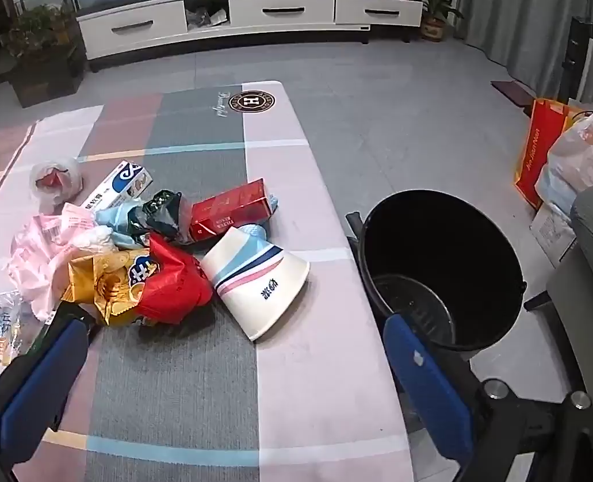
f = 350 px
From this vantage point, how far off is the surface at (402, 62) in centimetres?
174.2 cm
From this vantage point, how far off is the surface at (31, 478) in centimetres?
19.9 cm
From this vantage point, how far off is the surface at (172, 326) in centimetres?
32.3 cm
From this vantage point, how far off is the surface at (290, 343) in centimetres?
32.2 cm
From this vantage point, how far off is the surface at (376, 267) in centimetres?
51.3 cm
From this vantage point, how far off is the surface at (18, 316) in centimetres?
29.5 cm
